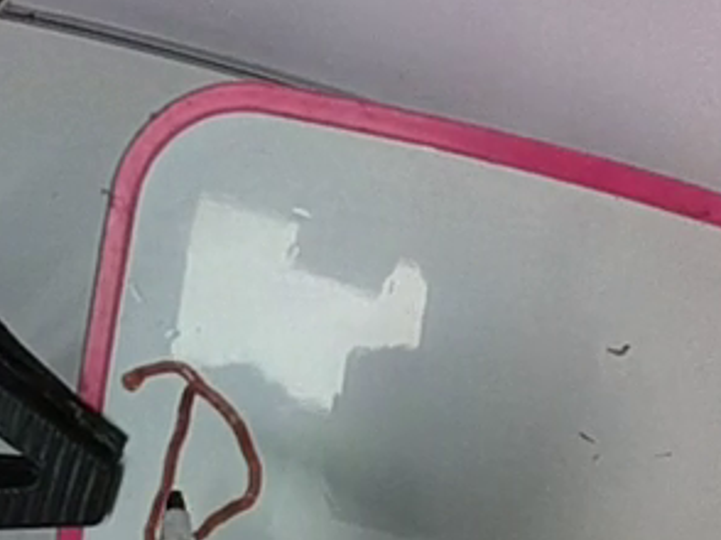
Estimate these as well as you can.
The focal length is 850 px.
Operator: How far from the camera would you say the spot at pixel (624, 256) is?
Robot: approximately 15 centimetres
Operator: What is the depth value of the spot at pixel (38, 440)?
Robot: approximately 15 centimetres
Operator: What's the range from the camera to the spot at pixel (570, 94)?
Robot: approximately 58 centimetres
